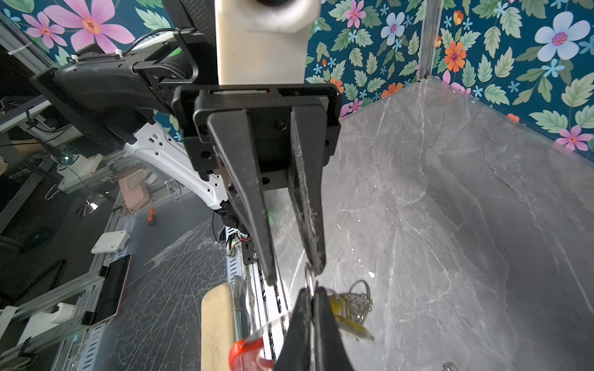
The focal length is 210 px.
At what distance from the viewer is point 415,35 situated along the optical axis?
0.734 metres

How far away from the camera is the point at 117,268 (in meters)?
0.611

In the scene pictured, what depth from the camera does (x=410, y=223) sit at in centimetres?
47.6

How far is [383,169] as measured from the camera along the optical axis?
585 mm

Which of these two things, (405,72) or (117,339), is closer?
(117,339)

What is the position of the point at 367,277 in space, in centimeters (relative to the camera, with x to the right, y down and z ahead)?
(11.6, 19.1, 43.4)

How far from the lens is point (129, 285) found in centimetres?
57.5

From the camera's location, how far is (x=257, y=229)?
9.1 cm

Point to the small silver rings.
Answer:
(359, 302)

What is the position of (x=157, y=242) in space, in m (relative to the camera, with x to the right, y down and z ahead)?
(-0.475, 0.184, 0.639)

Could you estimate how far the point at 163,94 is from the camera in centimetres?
20.9

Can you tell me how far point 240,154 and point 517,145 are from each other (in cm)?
69.0

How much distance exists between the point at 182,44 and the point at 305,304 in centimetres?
21.0

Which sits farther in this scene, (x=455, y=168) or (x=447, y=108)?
(x=447, y=108)

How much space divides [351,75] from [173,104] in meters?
0.746

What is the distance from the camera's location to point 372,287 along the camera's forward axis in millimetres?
419

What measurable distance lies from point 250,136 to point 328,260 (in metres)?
0.421

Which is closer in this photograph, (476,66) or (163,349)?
(163,349)
